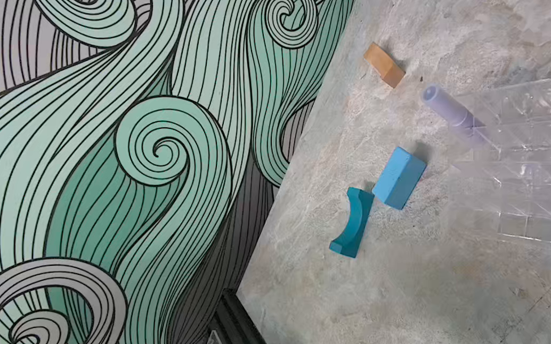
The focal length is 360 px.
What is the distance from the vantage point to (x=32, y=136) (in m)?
0.531

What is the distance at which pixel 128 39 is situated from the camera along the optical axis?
552 mm

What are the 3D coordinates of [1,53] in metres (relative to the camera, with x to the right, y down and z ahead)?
(-0.306, -0.129, 0.507)

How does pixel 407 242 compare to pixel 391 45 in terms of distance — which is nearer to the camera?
pixel 407 242

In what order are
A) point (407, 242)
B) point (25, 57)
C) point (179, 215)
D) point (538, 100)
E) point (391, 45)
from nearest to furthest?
point (538, 100) → point (407, 242) → point (391, 45) → point (25, 57) → point (179, 215)

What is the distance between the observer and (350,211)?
1.337 ft

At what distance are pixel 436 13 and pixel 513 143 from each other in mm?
193

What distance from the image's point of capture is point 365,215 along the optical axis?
396 millimetres

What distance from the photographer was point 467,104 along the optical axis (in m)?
0.314

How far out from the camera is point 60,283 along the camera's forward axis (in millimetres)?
577

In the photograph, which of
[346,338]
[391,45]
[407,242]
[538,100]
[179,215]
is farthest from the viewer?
[179,215]

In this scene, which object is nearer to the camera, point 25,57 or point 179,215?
point 25,57

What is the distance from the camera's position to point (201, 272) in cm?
65.5

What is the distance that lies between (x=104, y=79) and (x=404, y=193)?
426mm

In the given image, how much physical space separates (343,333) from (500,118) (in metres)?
0.266

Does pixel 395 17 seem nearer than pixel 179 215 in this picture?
Yes

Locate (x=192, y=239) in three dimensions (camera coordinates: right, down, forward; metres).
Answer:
(-0.126, 0.103, 0.636)

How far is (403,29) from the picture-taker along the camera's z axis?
428 millimetres

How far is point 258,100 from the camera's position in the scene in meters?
0.636

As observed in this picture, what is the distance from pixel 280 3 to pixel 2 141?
16.24 inches

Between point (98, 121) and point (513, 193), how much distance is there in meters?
0.520

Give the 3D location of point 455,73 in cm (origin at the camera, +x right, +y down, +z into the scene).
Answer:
(18.5, -9.5, 33.7)

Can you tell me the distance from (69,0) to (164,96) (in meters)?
0.146
